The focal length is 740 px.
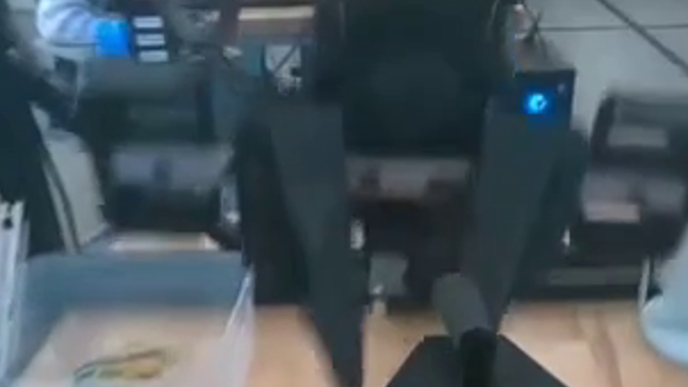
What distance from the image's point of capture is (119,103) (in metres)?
0.212

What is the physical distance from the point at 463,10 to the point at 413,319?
462 millimetres

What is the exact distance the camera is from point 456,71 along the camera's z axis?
222mm

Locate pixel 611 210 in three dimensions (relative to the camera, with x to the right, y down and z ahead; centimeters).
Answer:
(8.4, 0.5, 22.6)

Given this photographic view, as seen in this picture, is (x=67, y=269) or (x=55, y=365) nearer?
(x=55, y=365)

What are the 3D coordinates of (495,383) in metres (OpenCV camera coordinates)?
(0.019, 0.023, 0.088)

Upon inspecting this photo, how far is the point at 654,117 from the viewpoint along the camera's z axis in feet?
0.686

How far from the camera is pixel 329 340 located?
0.550 ft

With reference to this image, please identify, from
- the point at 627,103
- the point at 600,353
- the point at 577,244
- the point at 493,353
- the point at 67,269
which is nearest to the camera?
the point at 493,353

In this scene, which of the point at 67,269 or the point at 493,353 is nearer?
the point at 493,353

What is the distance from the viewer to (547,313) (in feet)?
2.125

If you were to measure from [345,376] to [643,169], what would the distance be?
0.381 feet

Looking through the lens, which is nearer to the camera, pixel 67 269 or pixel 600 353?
pixel 600 353

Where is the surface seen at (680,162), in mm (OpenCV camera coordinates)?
(100, -9, 214)

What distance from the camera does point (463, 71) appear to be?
222mm

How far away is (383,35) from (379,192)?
4.7 cm

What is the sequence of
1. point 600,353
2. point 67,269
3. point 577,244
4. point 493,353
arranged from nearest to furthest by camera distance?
point 493,353, point 577,244, point 600,353, point 67,269

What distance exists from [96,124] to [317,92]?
63 mm

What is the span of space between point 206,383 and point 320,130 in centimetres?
42.5

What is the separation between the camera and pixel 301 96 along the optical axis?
212 millimetres

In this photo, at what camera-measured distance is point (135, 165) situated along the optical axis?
0.221 metres

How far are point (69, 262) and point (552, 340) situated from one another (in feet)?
1.401

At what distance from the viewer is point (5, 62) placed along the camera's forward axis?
611 millimetres
